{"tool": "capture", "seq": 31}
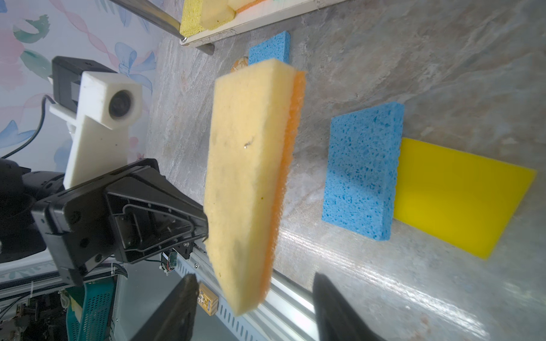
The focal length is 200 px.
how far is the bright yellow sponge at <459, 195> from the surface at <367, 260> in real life Around 4.3 inches
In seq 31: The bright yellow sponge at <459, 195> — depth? Around 7.1 inches
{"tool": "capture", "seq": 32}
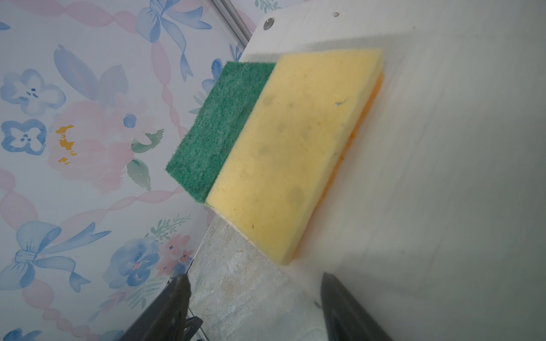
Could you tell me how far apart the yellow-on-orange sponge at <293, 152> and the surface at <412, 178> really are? Around 2.2 inches
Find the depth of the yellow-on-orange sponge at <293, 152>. Around 4.6 inches
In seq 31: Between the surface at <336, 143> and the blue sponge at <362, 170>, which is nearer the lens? The blue sponge at <362, 170>
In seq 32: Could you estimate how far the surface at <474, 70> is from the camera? Around 4.1 inches
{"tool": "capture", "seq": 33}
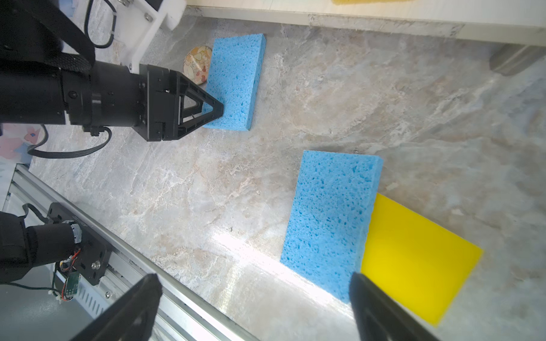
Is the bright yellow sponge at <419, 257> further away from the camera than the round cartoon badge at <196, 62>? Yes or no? No
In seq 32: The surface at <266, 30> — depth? Around 8.4 inches
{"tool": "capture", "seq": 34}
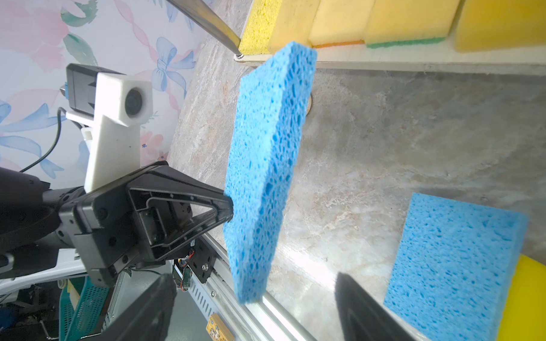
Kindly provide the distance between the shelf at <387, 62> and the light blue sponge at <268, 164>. Around 7.8 inches
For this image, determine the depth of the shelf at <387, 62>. Around 8.9 inches
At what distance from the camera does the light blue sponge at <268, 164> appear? Around 4.3 inches
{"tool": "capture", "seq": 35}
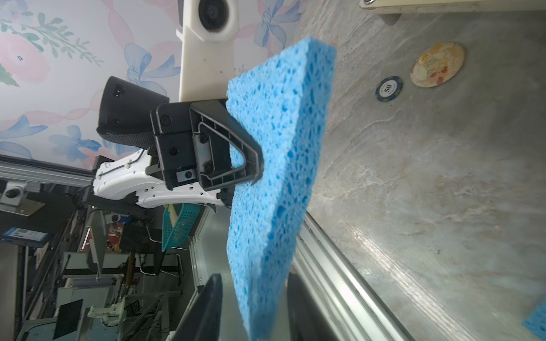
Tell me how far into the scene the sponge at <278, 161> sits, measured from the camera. Around 3.4 inches
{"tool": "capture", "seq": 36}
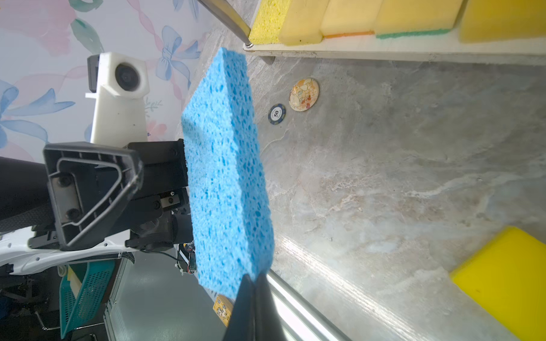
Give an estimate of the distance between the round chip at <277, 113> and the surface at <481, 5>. Around 10.8 inches
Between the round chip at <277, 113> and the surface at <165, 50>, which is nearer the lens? The round chip at <277, 113>
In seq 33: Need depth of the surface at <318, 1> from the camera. Around 7.5 inches
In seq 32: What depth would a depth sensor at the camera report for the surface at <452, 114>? Around 4.0 inches
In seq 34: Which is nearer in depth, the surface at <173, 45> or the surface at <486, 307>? The surface at <486, 307>
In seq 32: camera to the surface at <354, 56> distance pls Around 4.6 inches
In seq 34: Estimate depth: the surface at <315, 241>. Around 12.0 inches
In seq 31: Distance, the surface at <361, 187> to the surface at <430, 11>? Around 7.2 inches
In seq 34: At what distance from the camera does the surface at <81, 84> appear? Around 4.9 inches
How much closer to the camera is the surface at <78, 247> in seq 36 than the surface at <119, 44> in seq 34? 14.8 inches
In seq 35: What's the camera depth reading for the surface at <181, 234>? Around 39.8 inches
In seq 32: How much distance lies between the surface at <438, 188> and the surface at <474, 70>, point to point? Around 2.3 inches
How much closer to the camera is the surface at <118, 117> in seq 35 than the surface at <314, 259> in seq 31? 3.6 inches
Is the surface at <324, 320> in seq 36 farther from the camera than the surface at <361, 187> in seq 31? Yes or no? Yes
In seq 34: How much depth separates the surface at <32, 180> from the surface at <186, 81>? Around 20.1 inches
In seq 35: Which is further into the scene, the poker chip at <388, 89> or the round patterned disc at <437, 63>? The poker chip
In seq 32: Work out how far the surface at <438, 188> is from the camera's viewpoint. Around 3.7 inches
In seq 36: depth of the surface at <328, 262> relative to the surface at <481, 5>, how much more Around 4.8 inches
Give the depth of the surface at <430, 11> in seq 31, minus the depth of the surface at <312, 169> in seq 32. 4.6 inches
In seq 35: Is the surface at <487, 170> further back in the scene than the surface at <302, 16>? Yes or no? No
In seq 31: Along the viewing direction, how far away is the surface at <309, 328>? Around 10.8 inches
